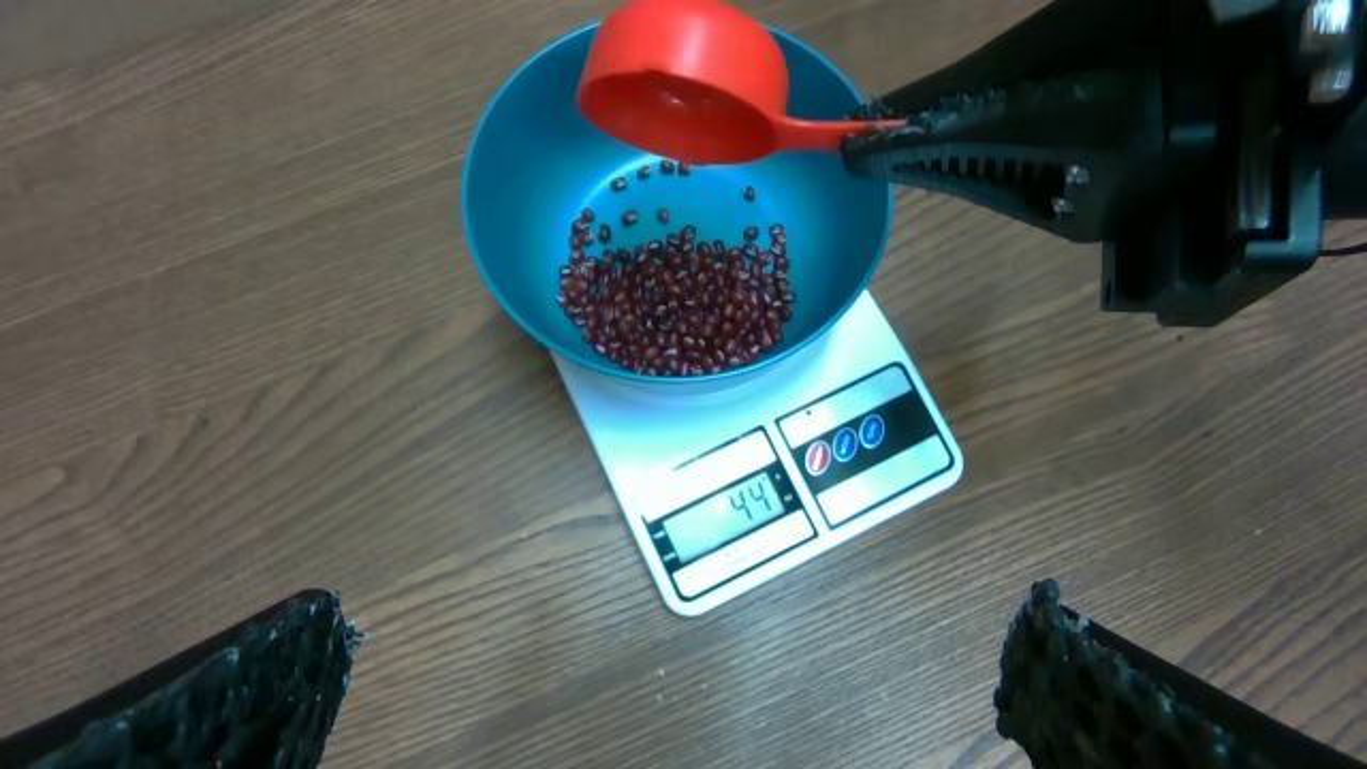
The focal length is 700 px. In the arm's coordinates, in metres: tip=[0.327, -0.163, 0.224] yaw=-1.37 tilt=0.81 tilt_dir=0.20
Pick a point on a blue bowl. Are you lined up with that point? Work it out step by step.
Blue bowl: pixel (543, 161)
Spot straight below the gripper: (681, 640)
Error right in the picture ≈ -0.065 m
Error up in the picture ≈ 0.203 m
Picture right, in the arm's axes = (cos(yaw), sin(yaw)) = (cos(-1.37), sin(-1.37)) = (0.199, -0.980)
Picture up, in the arm's axes = (-sin(yaw), cos(yaw)) = (0.980, 0.199)
Move = error right * picture right + error up * picture up = -0.065 * (0.199, -0.980) + 0.203 * (0.980, 0.199) = (0.186, 0.104) m
Target = tip + move = (0.327, -0.163) + (0.186, 0.104) = (0.513, -0.059) m
Distance to move = sqrt(0.186^2 + 0.104^2) = 0.213 m
Lined up (within 0.02 m)? 0.213 >= 0.02, so no
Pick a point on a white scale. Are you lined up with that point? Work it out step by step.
White scale: pixel (765, 462)
Spot straight below the gripper: (681, 640)
Error right in the picture ≈ 0.038 m
Error up in the picture ≈ 0.077 m
Picture right, in the arm's axes = (cos(yaw), sin(yaw)) = (cos(-1.37), sin(-1.37)) = (0.199, -0.980)
Picture up, in the arm's axes = (-sin(yaw), cos(yaw)) = (0.980, 0.199)
Move = error right * picture right + error up * picture up = 0.038 * (0.199, -0.980) + 0.077 * (0.980, 0.199) = (0.083, -0.022) m
Target = tip + move = (0.327, -0.163) + (0.083, -0.022) = (0.410, -0.185) m
Distance to move = sqrt(0.083^2 + (-0.022)^2) = 0.086 m
Lined up (within 0.02 m)? 0.086 >= 0.02, so no
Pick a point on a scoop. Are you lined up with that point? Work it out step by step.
Scoop: pixel (686, 71)
Spot straight below the gripper: (681, 640)
Error right in the picture ≈ 0.000 m
Error up in the picture ≈ 0.142 m
Picture right, in the arm's axes = (cos(yaw), sin(yaw)) = (cos(-1.37), sin(-1.37)) = (0.199, -0.980)
Picture up, in the arm's axes = (-sin(yaw), cos(yaw)) = (0.980, 0.199)
Move = error right * picture right + error up * picture up = 0.000 * (0.199, -0.980) + 0.142 * (0.980, 0.199) = (0.139, 0.028) m
Target = tip + move = (0.327, -0.163) + (0.139, 0.028) = (0.466, -0.135) m
Distance to move = sqrt(0.139^2 + 0.028^2) = 0.142 m
Lined up (within 0.02 m)? 0.142 >= 0.02, so no
